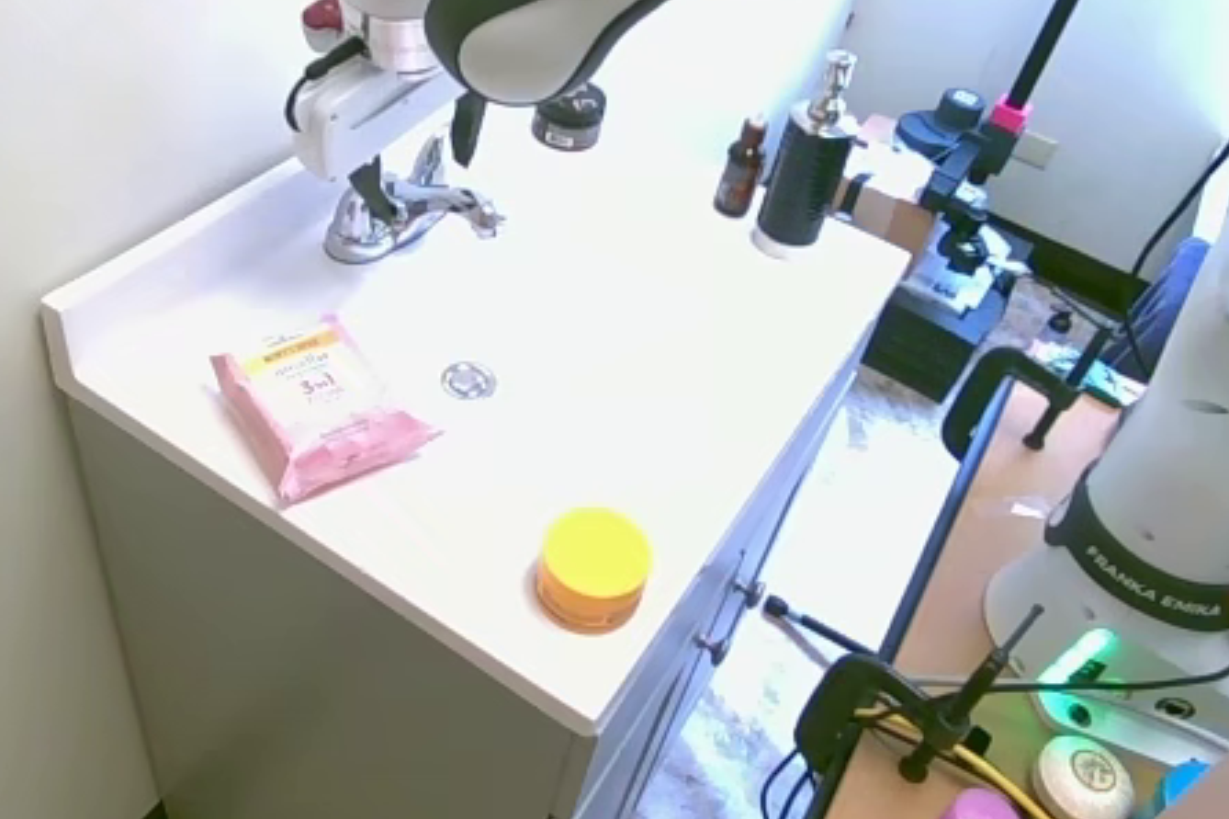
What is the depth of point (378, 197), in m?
0.848
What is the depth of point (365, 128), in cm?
76.5
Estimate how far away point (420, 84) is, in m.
0.778
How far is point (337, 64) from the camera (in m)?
0.719
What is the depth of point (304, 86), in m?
0.716
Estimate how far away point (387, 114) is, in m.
0.773
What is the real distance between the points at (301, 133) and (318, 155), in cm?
1.8
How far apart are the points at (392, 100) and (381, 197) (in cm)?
10.2
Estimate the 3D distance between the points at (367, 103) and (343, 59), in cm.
4.1
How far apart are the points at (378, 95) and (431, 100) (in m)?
0.055
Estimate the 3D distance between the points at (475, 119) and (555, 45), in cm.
29.4
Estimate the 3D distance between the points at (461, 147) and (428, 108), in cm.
9.4
